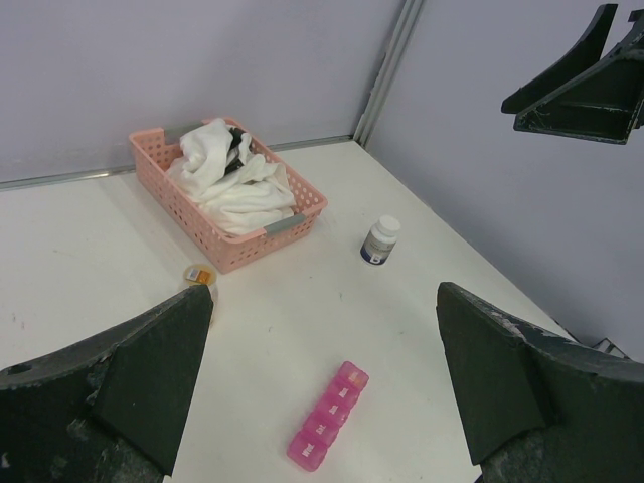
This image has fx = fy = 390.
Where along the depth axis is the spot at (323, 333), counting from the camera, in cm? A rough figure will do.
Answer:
roughly 57 cm
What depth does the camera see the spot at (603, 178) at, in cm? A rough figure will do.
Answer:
roughly 68 cm
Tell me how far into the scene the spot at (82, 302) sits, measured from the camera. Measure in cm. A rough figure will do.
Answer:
roughly 50 cm
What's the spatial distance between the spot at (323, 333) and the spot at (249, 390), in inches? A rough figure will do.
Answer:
roughly 5 in
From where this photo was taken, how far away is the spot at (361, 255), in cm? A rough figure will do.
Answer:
roughly 71 cm
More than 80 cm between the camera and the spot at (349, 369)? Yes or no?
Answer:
no
